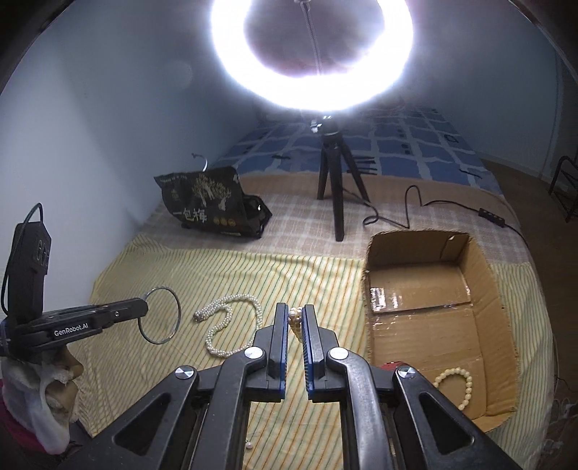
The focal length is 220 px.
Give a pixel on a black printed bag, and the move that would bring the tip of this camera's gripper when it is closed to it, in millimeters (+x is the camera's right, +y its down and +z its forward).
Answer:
(213, 206), offset (-145, -119, 262)

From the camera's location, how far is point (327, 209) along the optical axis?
42.9cm

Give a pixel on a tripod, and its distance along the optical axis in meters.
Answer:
(338, 203), 0.354 meters

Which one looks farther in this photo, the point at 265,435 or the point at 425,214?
the point at 425,214

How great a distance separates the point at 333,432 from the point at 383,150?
2.349 ft

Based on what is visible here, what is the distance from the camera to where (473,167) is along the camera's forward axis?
48.5cm

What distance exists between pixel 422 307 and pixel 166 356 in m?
0.377

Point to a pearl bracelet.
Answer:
(468, 387)

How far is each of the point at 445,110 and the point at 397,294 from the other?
4.997ft

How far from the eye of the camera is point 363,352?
23.8 centimetres

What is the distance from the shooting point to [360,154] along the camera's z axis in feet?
1.983

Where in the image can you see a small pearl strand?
(296,322)

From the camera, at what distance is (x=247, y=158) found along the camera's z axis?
2.375 ft

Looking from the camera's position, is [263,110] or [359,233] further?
[263,110]

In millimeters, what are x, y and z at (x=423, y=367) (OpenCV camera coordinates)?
(155, 137, 201)

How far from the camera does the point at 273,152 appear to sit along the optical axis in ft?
2.307

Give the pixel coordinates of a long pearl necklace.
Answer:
[217,338]

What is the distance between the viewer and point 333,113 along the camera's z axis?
11.06 inches

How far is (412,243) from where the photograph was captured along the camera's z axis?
0.276 metres

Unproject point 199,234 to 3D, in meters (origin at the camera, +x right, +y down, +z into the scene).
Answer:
(-0.200, -0.037, 0.456)

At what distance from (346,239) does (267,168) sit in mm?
371

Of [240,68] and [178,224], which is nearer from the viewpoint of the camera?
[240,68]

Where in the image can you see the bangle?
[178, 313]
